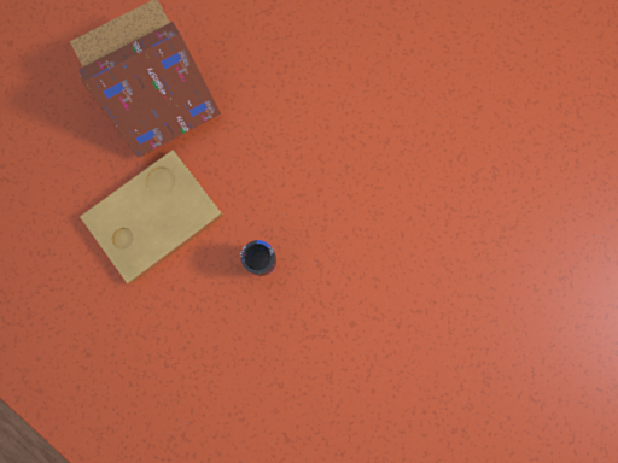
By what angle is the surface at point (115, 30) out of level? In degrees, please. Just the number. 0
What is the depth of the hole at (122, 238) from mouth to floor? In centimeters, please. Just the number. 0.7
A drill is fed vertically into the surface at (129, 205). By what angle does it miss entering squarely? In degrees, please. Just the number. 0
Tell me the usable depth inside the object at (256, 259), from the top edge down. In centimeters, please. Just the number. 5.0
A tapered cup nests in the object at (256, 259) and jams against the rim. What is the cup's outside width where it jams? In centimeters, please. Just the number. 2.8
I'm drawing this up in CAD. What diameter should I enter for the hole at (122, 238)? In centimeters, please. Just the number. 2.4
